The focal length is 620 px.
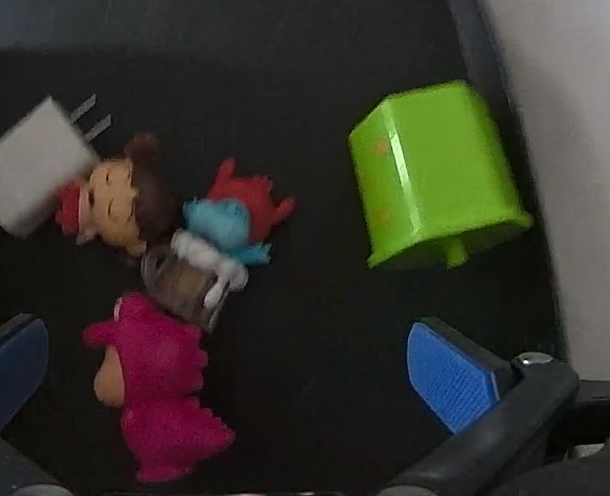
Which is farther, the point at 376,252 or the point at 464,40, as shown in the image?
the point at 464,40

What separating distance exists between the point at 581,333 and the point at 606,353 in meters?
0.01

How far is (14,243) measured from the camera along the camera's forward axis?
0.24 m

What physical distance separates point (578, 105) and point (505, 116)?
0.140ft

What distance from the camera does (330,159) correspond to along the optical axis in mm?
242

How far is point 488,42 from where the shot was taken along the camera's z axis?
8.58 inches

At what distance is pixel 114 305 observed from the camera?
233mm

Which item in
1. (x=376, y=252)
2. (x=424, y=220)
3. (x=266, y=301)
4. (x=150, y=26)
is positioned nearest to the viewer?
(x=424, y=220)

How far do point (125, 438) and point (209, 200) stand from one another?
96 mm

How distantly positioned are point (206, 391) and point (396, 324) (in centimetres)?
7.4

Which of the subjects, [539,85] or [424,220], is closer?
[424,220]

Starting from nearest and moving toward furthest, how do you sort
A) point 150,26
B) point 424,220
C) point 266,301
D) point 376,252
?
point 424,220
point 376,252
point 266,301
point 150,26

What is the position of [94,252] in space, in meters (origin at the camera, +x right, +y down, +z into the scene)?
(-0.084, 0.003, 0.238)

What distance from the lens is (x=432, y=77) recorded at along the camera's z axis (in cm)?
24.6

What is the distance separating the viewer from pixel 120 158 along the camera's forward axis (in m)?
0.22

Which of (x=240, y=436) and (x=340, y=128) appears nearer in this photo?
(x=240, y=436)

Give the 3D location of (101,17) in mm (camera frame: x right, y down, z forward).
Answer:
(-93, -107, 262)

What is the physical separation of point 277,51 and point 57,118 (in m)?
0.10

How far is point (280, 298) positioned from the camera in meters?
0.23

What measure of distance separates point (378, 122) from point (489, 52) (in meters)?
0.06

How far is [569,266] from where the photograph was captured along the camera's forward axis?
0.22 m

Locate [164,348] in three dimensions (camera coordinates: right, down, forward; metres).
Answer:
(-0.047, 0.035, 0.205)

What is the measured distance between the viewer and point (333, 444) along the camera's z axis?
0.22 metres
